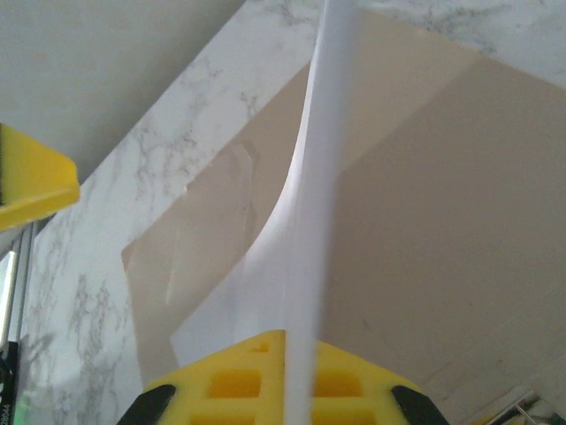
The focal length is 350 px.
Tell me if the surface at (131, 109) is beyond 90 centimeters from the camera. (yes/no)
No
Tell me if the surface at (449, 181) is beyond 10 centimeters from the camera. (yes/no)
Yes
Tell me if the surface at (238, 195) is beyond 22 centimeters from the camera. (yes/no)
Yes
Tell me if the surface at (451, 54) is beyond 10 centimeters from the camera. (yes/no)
Yes
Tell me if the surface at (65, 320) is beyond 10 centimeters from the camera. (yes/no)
Yes
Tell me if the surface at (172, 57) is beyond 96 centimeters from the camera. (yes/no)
No
